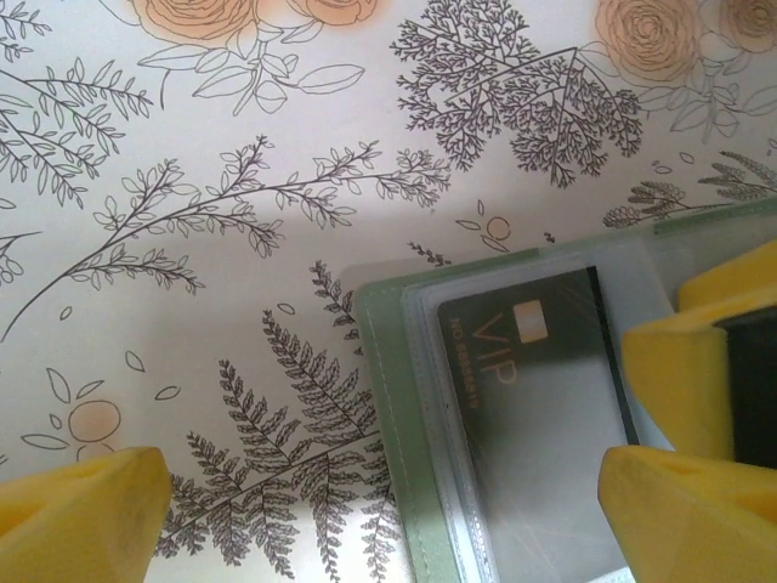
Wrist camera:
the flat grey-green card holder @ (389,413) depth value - 12.7 cm
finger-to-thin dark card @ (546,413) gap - 5.7 cm
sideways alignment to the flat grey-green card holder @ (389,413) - 0.3 cm to the left
